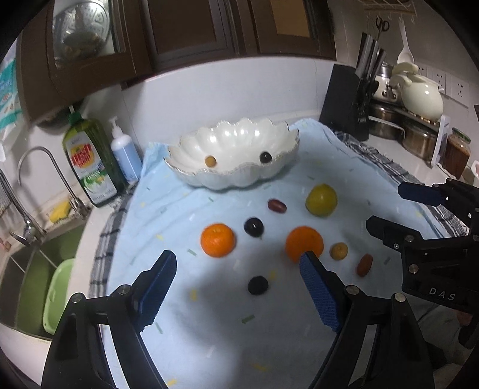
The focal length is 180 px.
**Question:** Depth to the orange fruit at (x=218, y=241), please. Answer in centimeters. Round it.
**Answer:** roughly 22 cm

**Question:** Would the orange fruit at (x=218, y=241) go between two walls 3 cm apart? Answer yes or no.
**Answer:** no

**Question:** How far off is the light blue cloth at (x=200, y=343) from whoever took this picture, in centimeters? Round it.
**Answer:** roughly 14 cm

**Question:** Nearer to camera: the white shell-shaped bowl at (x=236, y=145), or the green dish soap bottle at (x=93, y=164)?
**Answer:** the green dish soap bottle

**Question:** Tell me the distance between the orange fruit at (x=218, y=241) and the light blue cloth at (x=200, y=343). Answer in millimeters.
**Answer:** roughly 124 mm

